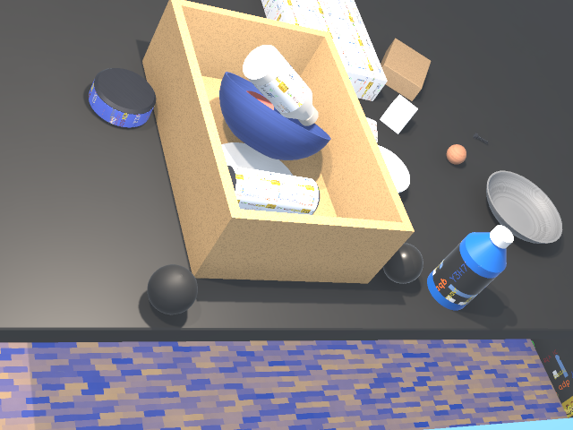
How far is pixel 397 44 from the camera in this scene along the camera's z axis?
1.517m

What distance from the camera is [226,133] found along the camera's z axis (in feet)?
3.918

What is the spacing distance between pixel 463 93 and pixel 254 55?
0.599 meters

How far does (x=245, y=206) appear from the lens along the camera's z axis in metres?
1.040

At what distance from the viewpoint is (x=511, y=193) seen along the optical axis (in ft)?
4.663

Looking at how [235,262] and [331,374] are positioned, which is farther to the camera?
[331,374]

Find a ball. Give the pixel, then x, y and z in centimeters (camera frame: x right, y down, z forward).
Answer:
[172, 289], at (-12.6, 8.2, 91.5)

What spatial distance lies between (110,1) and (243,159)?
341mm

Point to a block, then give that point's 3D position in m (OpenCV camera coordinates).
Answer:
[398, 114], at (0.187, -0.168, 1.373)

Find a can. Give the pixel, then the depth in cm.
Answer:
(274, 191), 104.7 cm

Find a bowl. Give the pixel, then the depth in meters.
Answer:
[266, 124], 1.085 meters

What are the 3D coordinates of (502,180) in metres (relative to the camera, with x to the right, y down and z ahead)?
(0.372, -0.059, 1.412)

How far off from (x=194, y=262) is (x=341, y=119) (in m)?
0.333

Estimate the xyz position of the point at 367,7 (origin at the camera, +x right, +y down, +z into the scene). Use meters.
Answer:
(0.159, -0.408, 1.624)

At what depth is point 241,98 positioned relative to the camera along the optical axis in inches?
42.90

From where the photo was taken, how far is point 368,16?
160.3 cm

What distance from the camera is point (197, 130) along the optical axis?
102.4 cm

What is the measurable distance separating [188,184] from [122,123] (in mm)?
141

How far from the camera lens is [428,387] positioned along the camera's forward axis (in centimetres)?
210.6

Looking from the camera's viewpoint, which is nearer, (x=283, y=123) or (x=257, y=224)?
(x=257, y=224)

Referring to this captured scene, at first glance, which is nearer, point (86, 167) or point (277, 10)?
point (86, 167)
